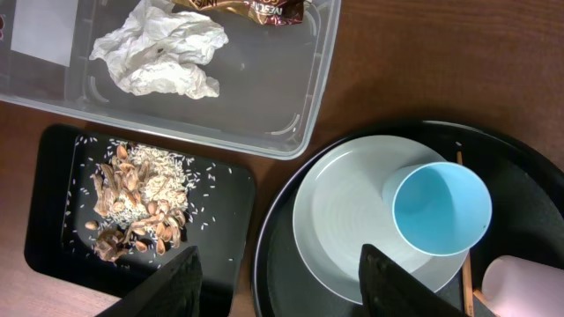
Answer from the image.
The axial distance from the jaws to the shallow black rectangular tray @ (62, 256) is 8.4 in.
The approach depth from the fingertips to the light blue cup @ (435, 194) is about 6.8 in.
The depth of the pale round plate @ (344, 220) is 13.1 in.
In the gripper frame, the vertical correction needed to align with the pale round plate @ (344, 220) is 5.4 in down.
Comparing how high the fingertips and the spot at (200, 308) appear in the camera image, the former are higher.
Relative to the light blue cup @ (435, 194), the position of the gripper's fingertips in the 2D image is lower.
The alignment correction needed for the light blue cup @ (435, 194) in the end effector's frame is 6.1 in right and 3.4 in down.
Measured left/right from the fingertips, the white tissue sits 5.3 in left.
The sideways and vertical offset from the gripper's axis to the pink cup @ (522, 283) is 8.8 in right and 5.8 in down.
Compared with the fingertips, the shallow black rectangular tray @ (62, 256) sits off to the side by 11.7 in left.
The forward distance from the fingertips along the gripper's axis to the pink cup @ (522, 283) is 4.6 in.
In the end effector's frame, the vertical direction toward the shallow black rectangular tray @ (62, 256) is down.
